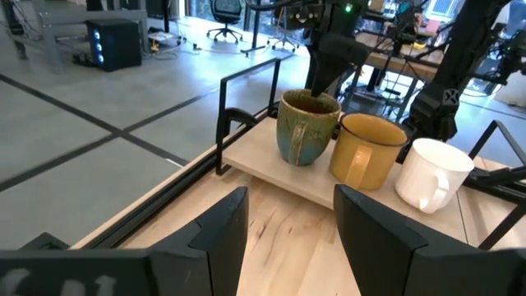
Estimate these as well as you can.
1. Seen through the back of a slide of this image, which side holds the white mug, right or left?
left
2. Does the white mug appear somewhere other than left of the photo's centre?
yes
